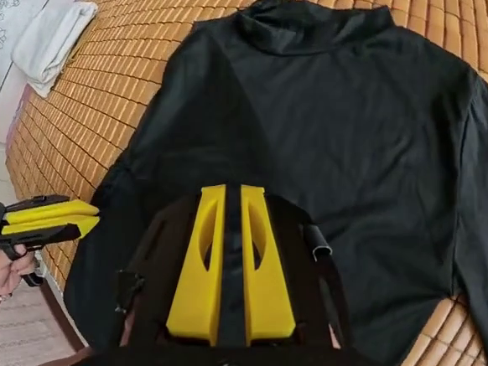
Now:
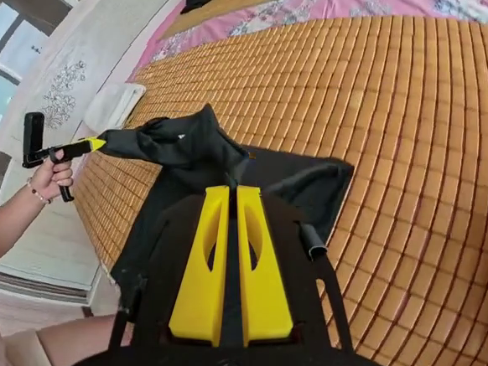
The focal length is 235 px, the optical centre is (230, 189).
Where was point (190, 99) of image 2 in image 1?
[173, 19]
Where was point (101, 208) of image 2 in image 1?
[41, 187]
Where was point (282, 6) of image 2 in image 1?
out of view
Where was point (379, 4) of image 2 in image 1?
out of view
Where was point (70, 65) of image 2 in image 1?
out of view
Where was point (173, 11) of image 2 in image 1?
out of view
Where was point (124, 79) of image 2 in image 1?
out of view
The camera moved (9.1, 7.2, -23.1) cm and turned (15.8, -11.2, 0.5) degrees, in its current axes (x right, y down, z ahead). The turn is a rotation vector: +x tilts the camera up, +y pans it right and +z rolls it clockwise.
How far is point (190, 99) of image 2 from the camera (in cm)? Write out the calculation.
Match in image 1: (173, 19)
Lens distortion: too large to triangulate
Depth by eye ≈ 67.7 cm
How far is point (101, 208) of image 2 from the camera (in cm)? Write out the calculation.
Match in image 1: (41, 187)
Lens distortion: too large to triangulate
Depth by eye ≈ 78.6 cm
